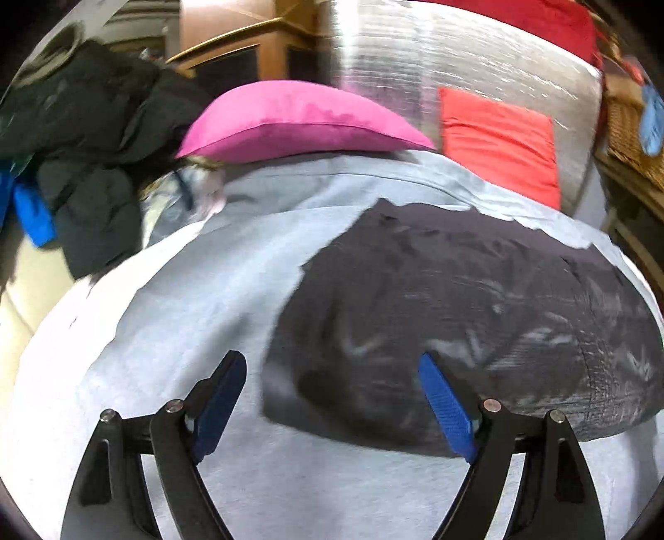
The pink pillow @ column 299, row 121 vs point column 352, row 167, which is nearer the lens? The pink pillow @ column 299, row 121.
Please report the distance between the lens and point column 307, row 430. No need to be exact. Around 0.13 meters.
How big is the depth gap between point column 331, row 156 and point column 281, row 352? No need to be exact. Around 0.23 meters.
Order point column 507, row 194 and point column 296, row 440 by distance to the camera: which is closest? Point column 296, row 440.
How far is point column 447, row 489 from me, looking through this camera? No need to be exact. Around 0.10 meters.
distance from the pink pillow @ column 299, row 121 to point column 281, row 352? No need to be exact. Around 0.29 meters.
